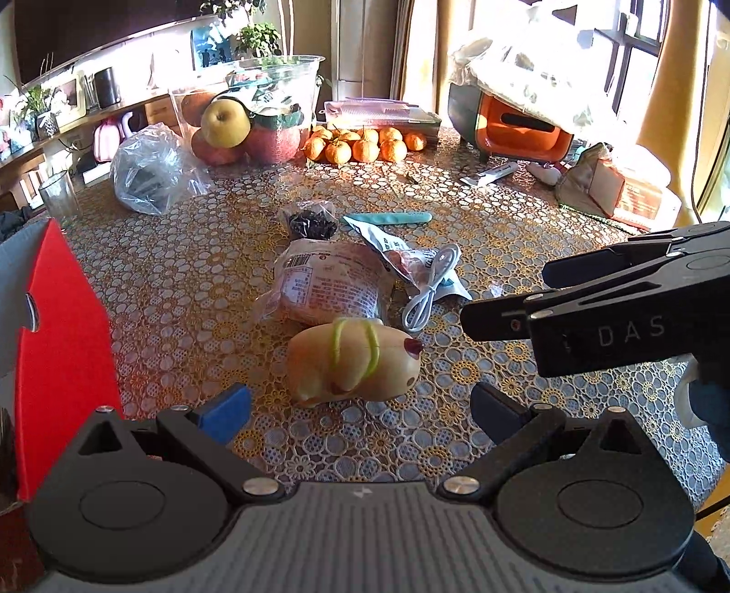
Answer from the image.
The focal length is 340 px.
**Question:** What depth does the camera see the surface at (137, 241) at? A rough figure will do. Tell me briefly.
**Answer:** Close to 0.32 m.

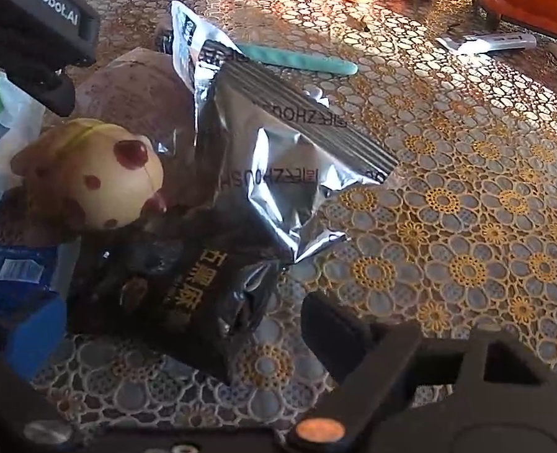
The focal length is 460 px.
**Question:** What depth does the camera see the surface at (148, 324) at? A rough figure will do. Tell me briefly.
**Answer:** Close to 0.15 m.

